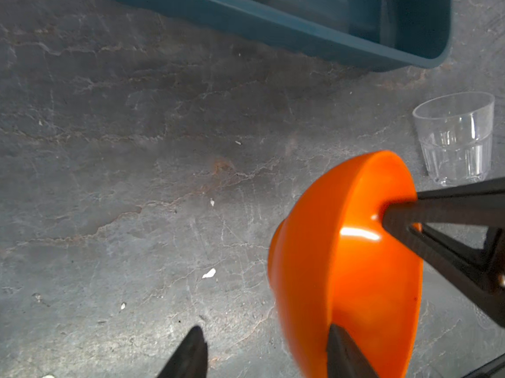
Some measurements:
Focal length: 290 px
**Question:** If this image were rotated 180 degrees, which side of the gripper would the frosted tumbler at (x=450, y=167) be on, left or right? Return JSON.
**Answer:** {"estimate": "left"}

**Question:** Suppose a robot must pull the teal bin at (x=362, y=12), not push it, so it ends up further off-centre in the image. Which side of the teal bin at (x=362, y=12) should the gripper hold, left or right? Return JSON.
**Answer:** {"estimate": "right"}

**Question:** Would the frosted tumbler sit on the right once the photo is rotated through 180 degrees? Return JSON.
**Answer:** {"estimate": "no"}

